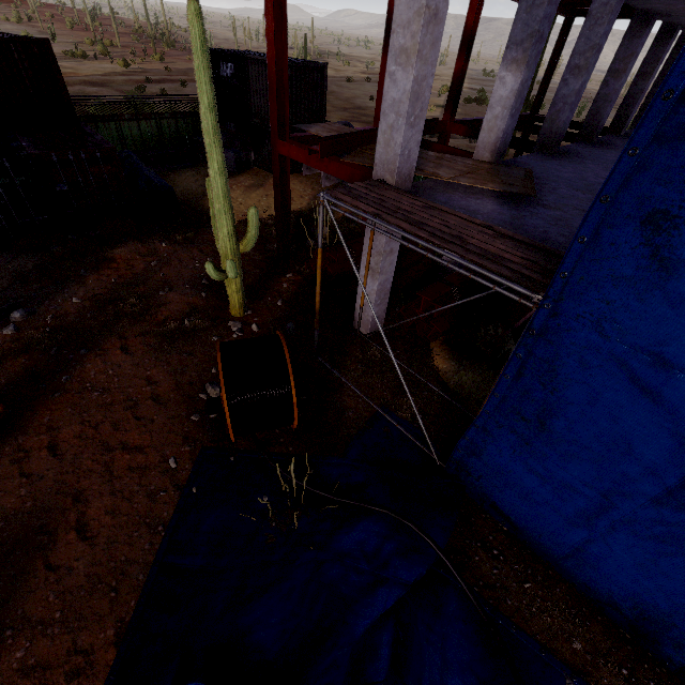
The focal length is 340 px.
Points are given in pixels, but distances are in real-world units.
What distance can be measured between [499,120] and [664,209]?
7258 millimetres

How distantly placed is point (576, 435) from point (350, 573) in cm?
367

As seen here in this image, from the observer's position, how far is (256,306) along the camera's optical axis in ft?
32.7

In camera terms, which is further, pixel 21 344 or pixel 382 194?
pixel 21 344

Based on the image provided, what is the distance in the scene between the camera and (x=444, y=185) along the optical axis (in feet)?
25.2

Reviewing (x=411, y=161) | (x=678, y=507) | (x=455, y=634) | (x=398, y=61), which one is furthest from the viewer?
(x=411, y=161)

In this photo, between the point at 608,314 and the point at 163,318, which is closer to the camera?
the point at 608,314

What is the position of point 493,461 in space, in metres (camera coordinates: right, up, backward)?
(2.42, -1.91, -5.48)

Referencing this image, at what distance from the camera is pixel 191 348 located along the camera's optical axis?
8547 millimetres

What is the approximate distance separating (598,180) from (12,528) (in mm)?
14493

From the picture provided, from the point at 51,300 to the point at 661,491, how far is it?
1323 cm

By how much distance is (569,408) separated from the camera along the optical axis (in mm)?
4188

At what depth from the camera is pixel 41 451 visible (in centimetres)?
627

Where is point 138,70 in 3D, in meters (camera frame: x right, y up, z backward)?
(-37.54, 50.15, -63.06)

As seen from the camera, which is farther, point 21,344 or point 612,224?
point 21,344

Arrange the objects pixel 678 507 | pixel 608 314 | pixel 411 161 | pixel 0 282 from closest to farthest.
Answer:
pixel 608 314 → pixel 678 507 → pixel 411 161 → pixel 0 282

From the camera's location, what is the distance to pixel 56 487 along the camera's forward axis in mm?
5820

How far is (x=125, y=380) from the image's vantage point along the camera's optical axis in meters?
7.61

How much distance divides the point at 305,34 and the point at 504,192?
5018 cm

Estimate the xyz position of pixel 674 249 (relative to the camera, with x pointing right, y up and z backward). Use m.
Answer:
(2.84, 0.79, -2.93)

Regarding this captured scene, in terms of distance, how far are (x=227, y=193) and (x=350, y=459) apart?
6154 mm

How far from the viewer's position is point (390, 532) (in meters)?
5.28

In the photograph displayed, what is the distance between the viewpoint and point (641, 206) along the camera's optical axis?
2.97 metres
